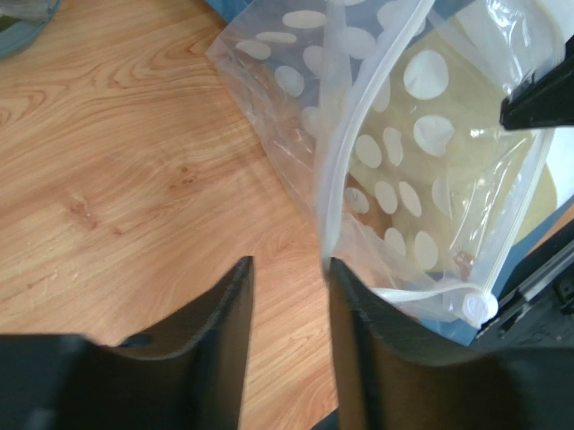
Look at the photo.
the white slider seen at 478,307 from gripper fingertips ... 0.110 m
